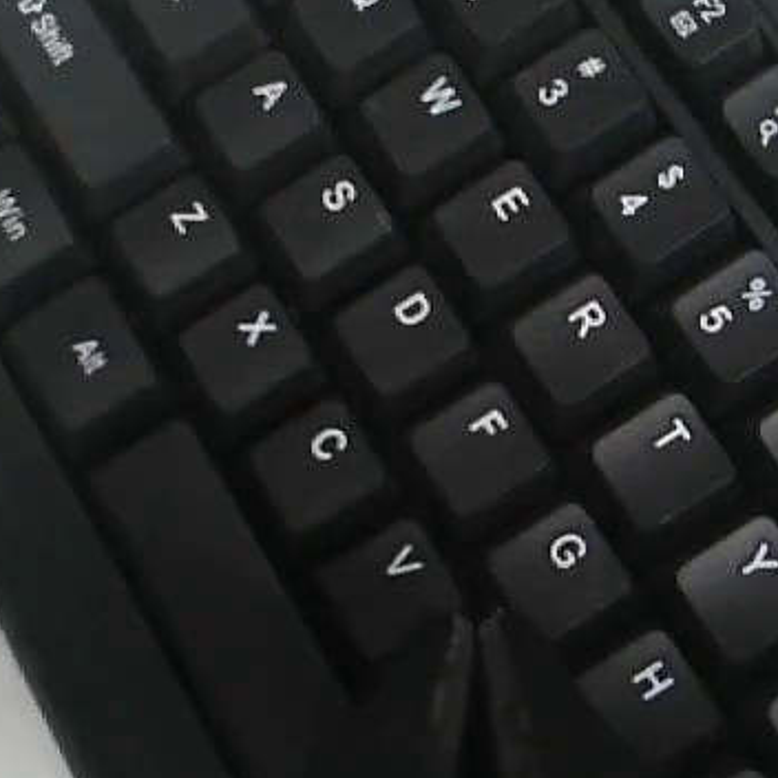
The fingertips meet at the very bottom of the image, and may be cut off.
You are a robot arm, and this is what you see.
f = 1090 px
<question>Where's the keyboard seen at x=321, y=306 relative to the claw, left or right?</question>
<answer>Left.</answer>
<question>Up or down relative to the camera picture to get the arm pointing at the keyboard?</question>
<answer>Up.</answer>
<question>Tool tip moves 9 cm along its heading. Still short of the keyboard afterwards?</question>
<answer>No.</answer>
